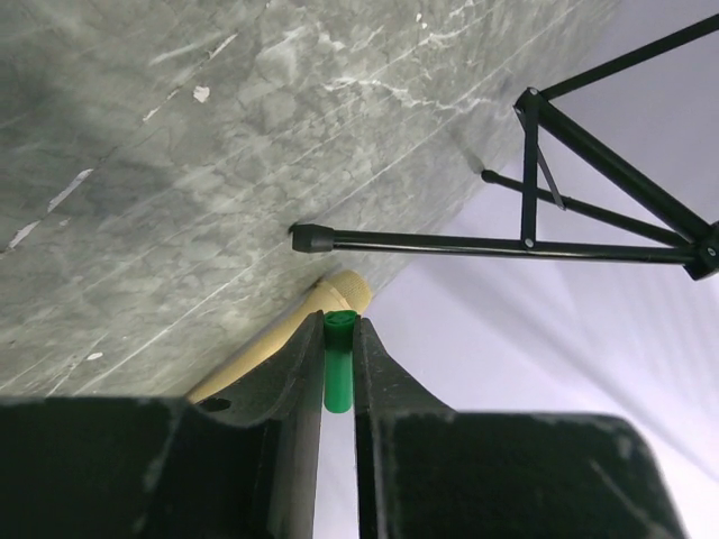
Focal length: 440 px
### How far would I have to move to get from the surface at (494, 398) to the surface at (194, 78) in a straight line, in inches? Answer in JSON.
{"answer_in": 27.0}

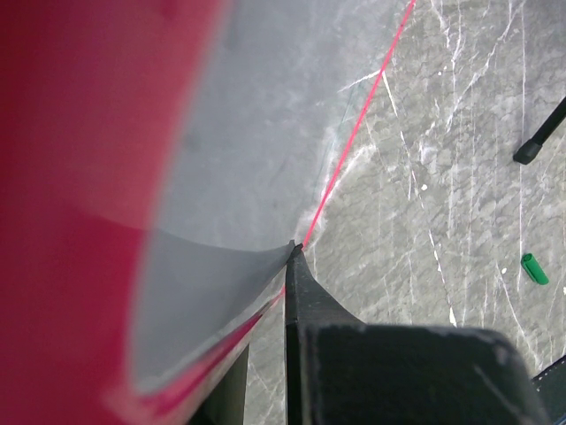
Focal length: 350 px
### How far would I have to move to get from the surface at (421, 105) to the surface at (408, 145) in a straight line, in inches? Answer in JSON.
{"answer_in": 1.8}

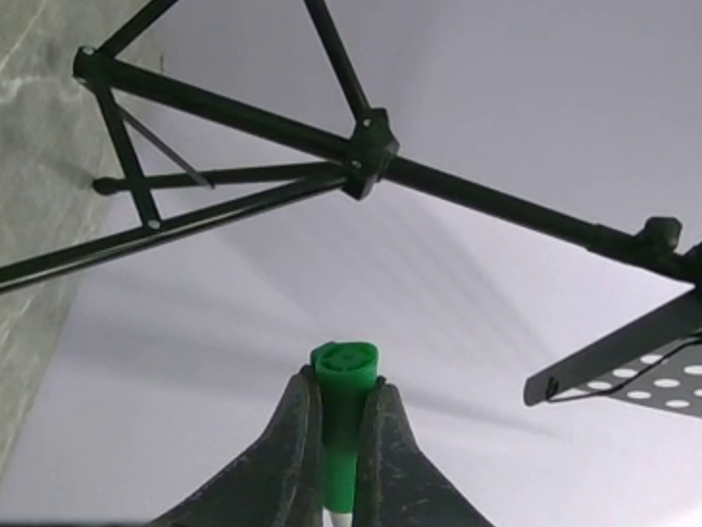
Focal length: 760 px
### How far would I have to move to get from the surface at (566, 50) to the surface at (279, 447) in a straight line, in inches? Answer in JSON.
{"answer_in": 28.6}

